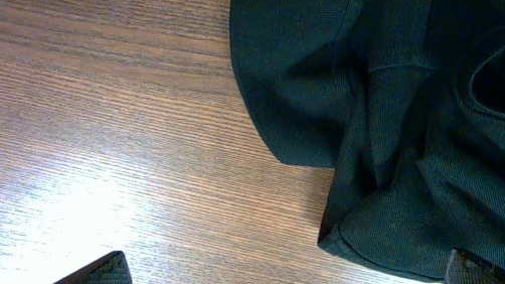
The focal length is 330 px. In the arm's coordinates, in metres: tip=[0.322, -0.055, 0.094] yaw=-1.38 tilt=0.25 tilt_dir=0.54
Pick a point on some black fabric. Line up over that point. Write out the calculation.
Black fabric: at (425, 79)
Where the gripper would land: (304, 170)
Error right in the image ~ 0.056 m
Error up in the image ~ 0.054 m
Image right, in the arm's axes = (cos(yaw), sin(yaw)) = (cos(-1.38), sin(-1.38)) = (0.190, -0.982)
Image up, in the arm's axes = (-sin(yaw), cos(yaw)) = (0.982, 0.190)
Move = error right * image right + error up * image up = 0.056 * (0.190, -0.982) + 0.054 * (0.982, 0.190) = (0.064, -0.045) m
Goal = tip + move = (0.322, -0.055) + (0.064, -0.045) = (0.386, -0.100) m
Distance to move = sqrt(0.064**2 + (-0.045)**2) = 0.078 m
Lined up to begin with (within 0.02 m)? 0.078 >= 0.02, so no
